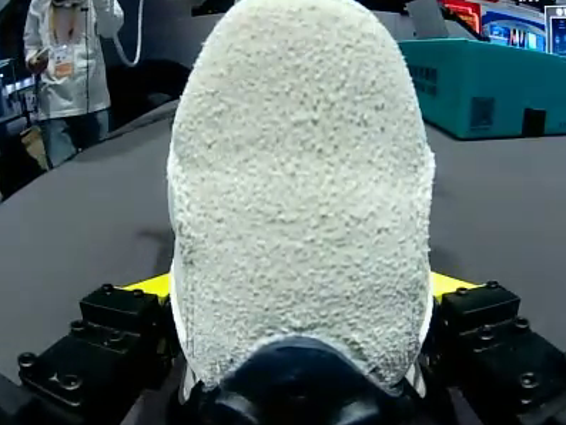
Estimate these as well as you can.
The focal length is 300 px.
How far from the camera would you say point 474,157 is?
=> About 30.2 cm
Camera-to-point 455,77 range?
=> About 33.6 cm
So how far is point 178,17 from point 511,284?
=> About 276.1 cm
How far apart are point 474,157 and point 126,173 in real space, point to point?
=> About 42.2 cm
hey which is further back, point 178,17 or point 126,173
=> Point 178,17
Range to point 441,330?
=> About 7.6 cm
